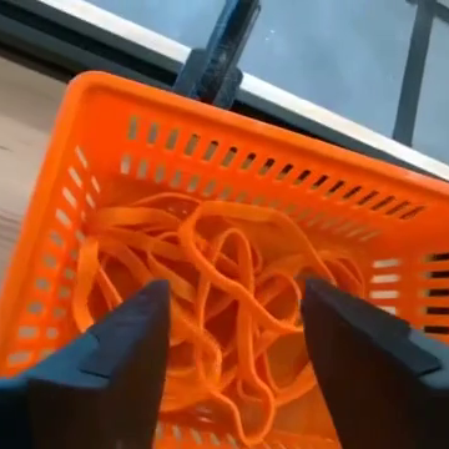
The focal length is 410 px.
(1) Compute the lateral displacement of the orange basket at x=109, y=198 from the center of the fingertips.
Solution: 49 mm to the left
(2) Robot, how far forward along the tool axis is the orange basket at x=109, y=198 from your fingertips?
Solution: about 63 mm
